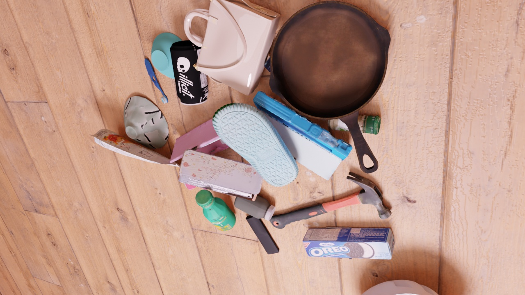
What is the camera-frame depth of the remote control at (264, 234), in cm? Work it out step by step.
Edges: (251, 215), (274, 253)
Real size parallel to the image plane ≈ 13.3 cm
Size in pixels = √((274 − 251)² + (253 − 215)²) = 44 px
Focal length ≈ 380 px
Depth = focal length × real size ÷ size in pixels = 380 × 13.3 ÷ 44 = 114.9 cm
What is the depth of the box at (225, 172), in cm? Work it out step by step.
Edges: (180, 164), (261, 185)
Real size parallel to the image plane ≈ 22.3 cm
Size in pixels = √((261 − 180)² + (185 − 164)²) = 84 px
Depth = focal length × real size ÷ size in pixels = 380 × 22.3 ÷ 84 = 100.9 cm
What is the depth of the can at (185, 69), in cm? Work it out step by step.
Edges: (184, 40), (195, 104)
Real size parallel to the image plane ≈ 16.2 cm
Size in pixels = √((195 − 184)² + (104 − 40)²) = 65 px
Depth = focal length × real size ÷ size in pixels = 380 × 16.2 ÷ 65 = 94.7 cm
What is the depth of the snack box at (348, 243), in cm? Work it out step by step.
Edges: (302, 242), (394, 243)
Real size parallel to the image plane ≈ 23.7 cm
Size in pixels = √((394 − 302)² + (243 − 242)²) = 92 px
Depth = focal length × real size ÷ size in pixels = 380 × 23.7 ÷ 92 = 97.9 cm
